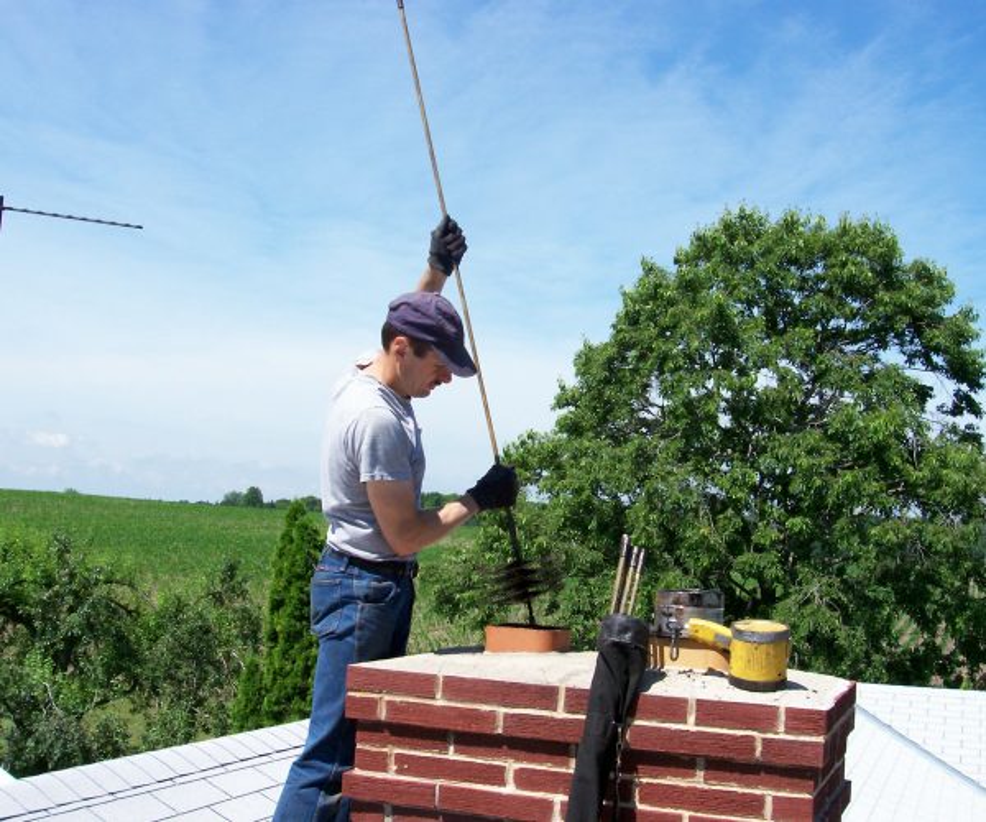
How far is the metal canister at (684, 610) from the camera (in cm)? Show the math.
Opposite edges: (653, 613), (724, 613)
Actual size ≈ 17.8 cm
Size in the image = 724 - 653 = 71 px
Focal length ≈ 1070 px
Distance from the camera = focal length · actual size / size in the image = 1070 · 17.8 / 71 = 268.3 cm
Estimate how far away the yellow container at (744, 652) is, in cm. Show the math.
Opposite edges: (685, 635), (790, 635)
Actual size ≈ 23.3 cm
Size in the image = 790 - 685 = 105 px
Distance from the camera = focal length · actual size / size in the image = 1070 · 23.3 / 105 = 237.4 cm
